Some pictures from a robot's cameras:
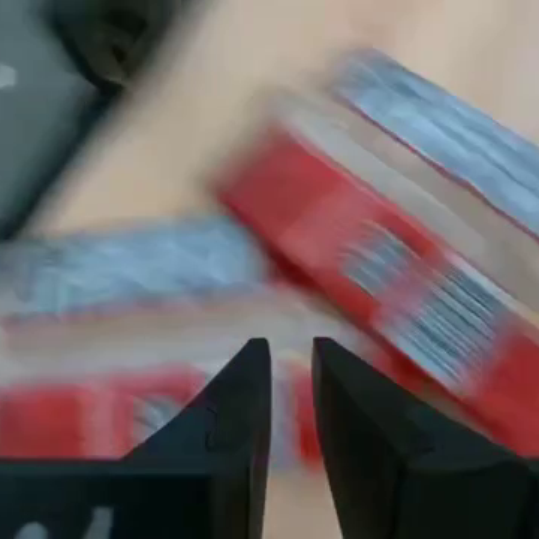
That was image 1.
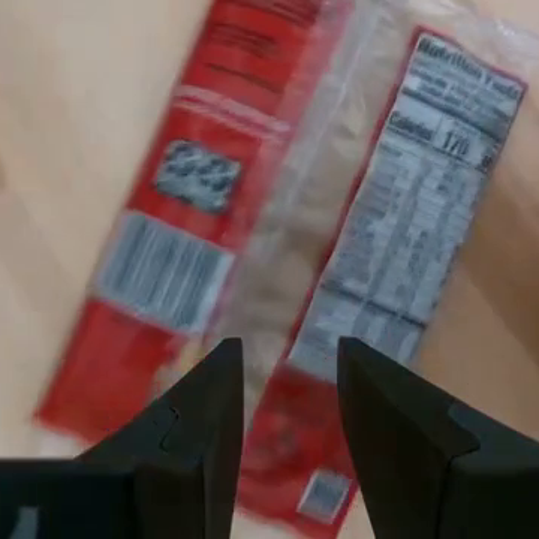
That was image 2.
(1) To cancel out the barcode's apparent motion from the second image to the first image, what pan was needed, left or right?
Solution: Right
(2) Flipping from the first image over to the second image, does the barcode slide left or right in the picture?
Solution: Left
